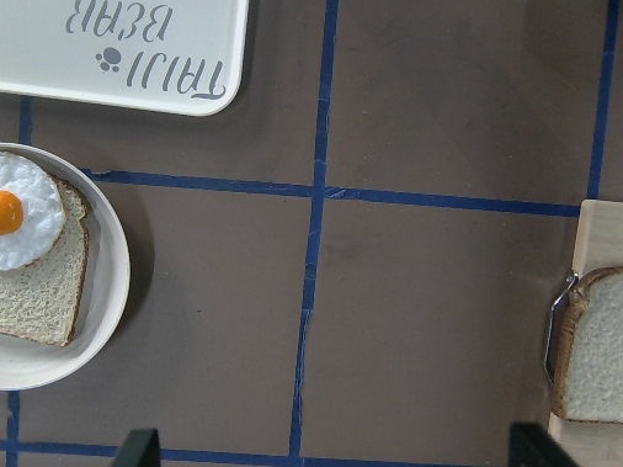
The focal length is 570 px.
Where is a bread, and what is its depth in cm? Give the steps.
Position in the image: (618, 357)
Edges: (615, 268), (615, 422)
Apparent size = 422 − 268 = 154 px
True size ≈ 13.2 cm
Distance = focal length × true size ÷ apparent size = 570 × 13.2 ÷ 154 = 48.9 cm
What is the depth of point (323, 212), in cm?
48.6
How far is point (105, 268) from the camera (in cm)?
47.5
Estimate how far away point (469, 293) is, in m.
0.497
